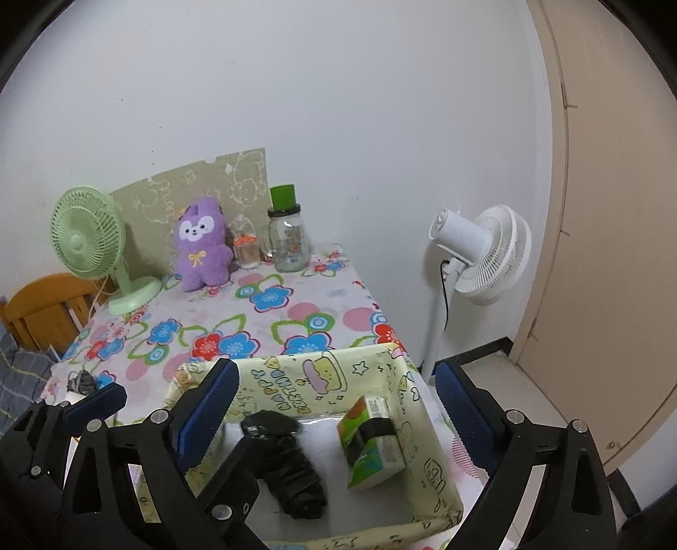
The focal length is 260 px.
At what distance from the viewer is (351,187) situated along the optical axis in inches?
25.69

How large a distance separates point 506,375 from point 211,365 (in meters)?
1.36

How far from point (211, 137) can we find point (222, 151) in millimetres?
50

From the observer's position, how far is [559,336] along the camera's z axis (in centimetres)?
80.5

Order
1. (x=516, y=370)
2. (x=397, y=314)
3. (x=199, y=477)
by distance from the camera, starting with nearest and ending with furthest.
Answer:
1. (x=199, y=477)
2. (x=397, y=314)
3. (x=516, y=370)

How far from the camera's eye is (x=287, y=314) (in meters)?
0.43

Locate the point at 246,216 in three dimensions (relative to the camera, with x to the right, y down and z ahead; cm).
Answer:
(-23.3, -19.0, 63.0)

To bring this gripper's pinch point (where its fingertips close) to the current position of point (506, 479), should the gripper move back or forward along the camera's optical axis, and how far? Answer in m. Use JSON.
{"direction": "back", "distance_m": 0.088}

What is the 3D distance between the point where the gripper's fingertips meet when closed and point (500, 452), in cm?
8.9

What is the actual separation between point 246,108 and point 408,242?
1.951ft

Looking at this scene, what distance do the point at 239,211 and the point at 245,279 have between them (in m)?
0.19

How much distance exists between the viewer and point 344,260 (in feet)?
1.98

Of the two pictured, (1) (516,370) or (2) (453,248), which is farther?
(1) (516,370)

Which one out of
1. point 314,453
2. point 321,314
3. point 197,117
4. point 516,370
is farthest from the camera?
point 516,370

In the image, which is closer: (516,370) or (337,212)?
(337,212)

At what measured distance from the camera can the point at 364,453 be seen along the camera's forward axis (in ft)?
0.57

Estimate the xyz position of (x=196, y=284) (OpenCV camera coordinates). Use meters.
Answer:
(-0.316, -0.012, 0.531)

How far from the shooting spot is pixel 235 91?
0.47m

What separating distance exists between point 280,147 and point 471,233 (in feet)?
1.72

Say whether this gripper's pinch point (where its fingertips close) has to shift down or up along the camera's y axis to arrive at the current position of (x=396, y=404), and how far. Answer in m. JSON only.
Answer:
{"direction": "down", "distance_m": 0.053}

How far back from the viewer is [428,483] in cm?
12.2

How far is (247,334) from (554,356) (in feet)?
4.00

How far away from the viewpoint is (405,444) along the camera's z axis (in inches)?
6.30

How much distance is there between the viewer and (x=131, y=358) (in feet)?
1.11

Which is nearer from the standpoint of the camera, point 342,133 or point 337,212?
point 342,133

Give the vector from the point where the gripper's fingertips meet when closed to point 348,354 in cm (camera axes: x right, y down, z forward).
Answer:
(0.8, 1.6, 7.8)

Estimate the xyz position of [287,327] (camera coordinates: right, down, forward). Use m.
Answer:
(-0.076, 0.058, 0.400)
